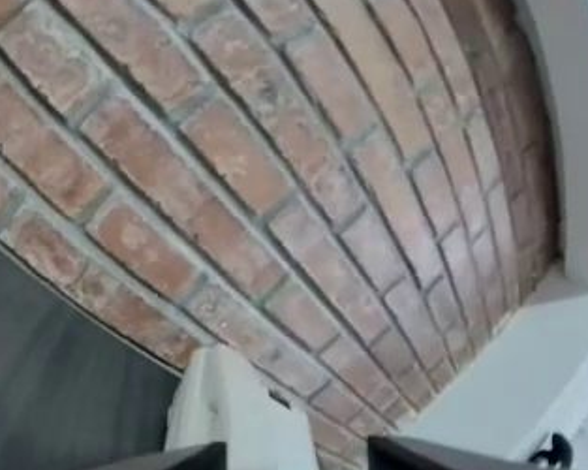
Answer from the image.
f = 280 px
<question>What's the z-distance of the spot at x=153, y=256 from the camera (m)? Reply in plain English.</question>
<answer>The range from the camera to the spot at x=153, y=256 is 0.258 m.</answer>
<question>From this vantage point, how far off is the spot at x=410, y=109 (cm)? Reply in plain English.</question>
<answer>The spot at x=410, y=109 has a depth from the camera of 33.1 cm.</answer>
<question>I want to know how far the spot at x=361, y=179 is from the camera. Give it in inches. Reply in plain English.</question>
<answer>Seen from the camera, the spot at x=361, y=179 lies at a depth of 12.9 in.</answer>
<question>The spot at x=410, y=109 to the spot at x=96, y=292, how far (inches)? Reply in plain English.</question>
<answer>Measured point to point, the spot at x=410, y=109 and the spot at x=96, y=292 are 15.8 in apart.</answer>
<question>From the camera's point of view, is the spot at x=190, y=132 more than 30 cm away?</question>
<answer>No</answer>
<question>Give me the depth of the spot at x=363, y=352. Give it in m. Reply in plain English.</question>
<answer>The spot at x=363, y=352 has a depth from the camera of 0.398 m.</answer>
